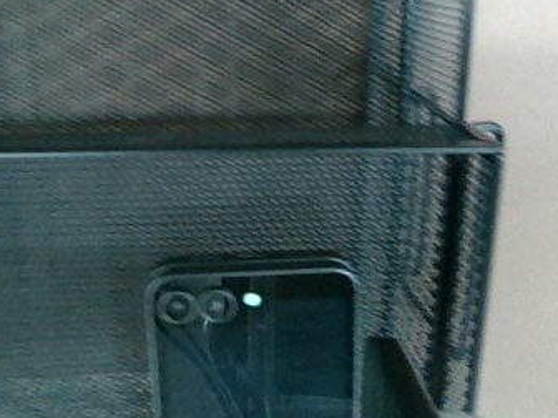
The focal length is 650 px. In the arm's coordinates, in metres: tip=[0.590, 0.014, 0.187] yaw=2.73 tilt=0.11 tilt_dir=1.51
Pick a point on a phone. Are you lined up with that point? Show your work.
Phone: pixel (254, 357)
Going straight down, the gripper lands at: (183, 264)
Offset right in the picture ≈ 0.024 m
Offset up in the picture ≈ -0.034 m
Picture right, in the arm's axes = (cos(yaw), sin(yaw)) = (cos(2.73), sin(2.73)) = (-0.916, 0.400)
Picture up, in the arm's axes = (-sin(yaw), cos(yaw)) = (-0.400, -0.916)
Move = offset right × picture right + offset up × picture up = 0.024 × (-0.916, 0.400) + (-0.034) × (-0.400, -0.916) = (-0.008, 0.041) m
Goal = tip + move = (0.590, 0.014) + (-0.008, 0.041) = (0.582, 0.055) m
Distance to move = √((-0.008)² + 0.041²) = 0.042 m
Lined up (within 0.02 m)? 0.042 ≥ 0.02, so no
